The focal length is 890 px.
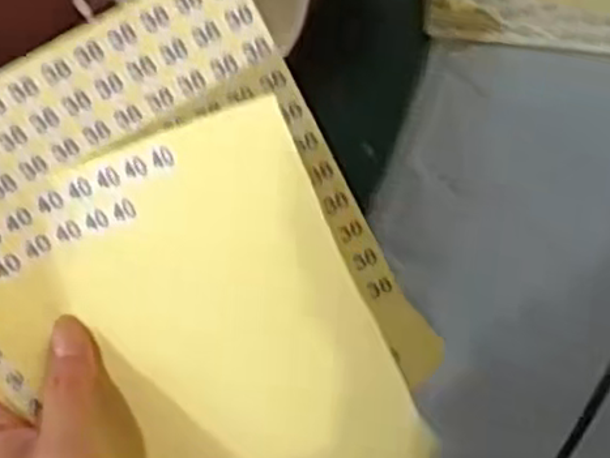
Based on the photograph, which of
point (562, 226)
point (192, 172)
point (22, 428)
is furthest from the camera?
point (562, 226)

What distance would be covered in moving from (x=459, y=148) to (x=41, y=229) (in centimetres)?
29.7

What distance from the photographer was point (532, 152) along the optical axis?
54.9cm

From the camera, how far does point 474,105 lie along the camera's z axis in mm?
563

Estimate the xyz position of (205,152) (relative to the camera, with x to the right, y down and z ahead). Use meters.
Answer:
(-0.036, -0.028, 0.317)

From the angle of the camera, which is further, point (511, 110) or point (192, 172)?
point (511, 110)

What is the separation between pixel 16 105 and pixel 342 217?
0.135m

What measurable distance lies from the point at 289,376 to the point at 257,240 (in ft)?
0.191

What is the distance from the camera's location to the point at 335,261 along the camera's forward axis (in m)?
0.303

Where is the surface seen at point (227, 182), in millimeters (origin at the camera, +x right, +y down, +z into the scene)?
(-28, -17, 316)

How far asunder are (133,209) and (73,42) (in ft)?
0.221

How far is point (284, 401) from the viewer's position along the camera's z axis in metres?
0.350

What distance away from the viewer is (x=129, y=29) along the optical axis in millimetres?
328

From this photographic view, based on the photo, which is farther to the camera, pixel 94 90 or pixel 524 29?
pixel 524 29

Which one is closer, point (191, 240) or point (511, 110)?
point (191, 240)

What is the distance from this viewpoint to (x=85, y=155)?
0.346 meters

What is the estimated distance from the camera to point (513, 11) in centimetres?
58.3

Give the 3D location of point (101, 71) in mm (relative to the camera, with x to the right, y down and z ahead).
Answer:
(-77, -60, 333)

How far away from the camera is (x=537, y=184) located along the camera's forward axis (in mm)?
549

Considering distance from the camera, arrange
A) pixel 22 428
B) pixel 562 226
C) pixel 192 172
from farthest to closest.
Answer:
pixel 562 226, pixel 22 428, pixel 192 172

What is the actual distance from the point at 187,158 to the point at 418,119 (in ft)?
0.887

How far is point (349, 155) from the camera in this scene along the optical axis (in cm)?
53.9

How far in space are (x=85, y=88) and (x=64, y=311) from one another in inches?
3.80
